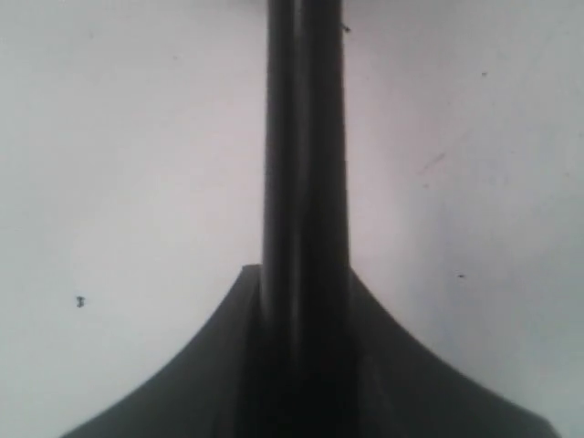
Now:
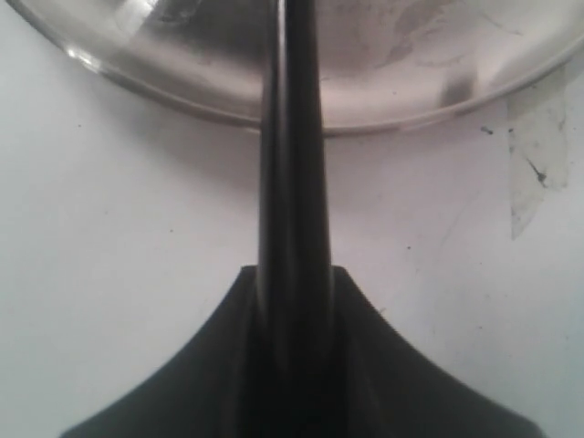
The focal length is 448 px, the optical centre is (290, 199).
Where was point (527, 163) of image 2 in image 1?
out of view
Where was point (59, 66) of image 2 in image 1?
out of view
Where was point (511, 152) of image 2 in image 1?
out of view
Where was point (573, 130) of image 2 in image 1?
out of view
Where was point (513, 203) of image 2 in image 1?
out of view
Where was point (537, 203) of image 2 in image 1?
out of view
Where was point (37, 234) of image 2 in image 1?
out of view
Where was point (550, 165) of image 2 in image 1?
out of view
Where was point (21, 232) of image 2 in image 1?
out of view
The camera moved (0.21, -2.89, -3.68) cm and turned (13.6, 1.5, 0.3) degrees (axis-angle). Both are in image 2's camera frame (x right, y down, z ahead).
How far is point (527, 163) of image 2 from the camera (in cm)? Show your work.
In image 1: out of view, so can't triangulate
Estimated depth ≈ 15.2 cm
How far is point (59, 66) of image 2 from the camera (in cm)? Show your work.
In image 1: out of view, so can't triangulate
Estimated depth ≈ 15.0 cm
